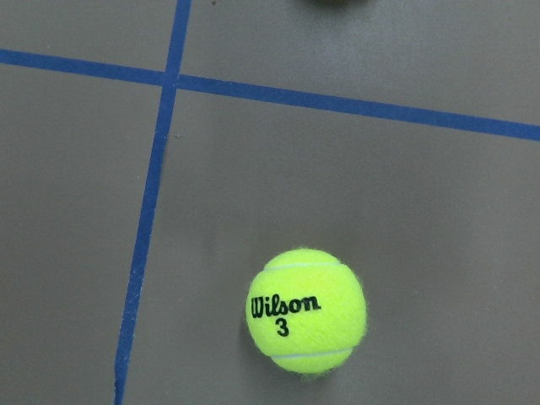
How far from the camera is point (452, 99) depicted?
0.862 feet

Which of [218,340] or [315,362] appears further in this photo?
[218,340]

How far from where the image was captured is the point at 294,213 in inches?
10.50

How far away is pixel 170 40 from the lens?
10.70 inches

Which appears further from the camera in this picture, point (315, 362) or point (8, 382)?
point (8, 382)

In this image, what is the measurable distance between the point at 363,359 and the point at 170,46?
0.25 m

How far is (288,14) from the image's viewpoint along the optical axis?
26.8cm

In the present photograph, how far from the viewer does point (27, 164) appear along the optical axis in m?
0.28

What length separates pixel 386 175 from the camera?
0.26 metres

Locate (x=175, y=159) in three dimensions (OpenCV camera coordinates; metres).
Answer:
(-0.066, -0.029, 0.271)

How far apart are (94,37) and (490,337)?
0.34 m

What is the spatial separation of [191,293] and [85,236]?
0.279 feet

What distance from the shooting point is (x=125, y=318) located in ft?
0.89

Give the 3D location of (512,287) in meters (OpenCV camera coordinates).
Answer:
(0.162, 0.058, 0.260)

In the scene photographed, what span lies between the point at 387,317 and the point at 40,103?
0.28 m

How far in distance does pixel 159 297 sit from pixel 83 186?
0.309 feet

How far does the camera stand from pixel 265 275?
0.727ft

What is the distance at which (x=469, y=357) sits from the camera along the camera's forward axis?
26.1 cm

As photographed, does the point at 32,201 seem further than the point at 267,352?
Yes

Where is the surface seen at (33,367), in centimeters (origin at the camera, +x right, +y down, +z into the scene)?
(-16.7, 11.8, 27.4)

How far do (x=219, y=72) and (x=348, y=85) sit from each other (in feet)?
0.29
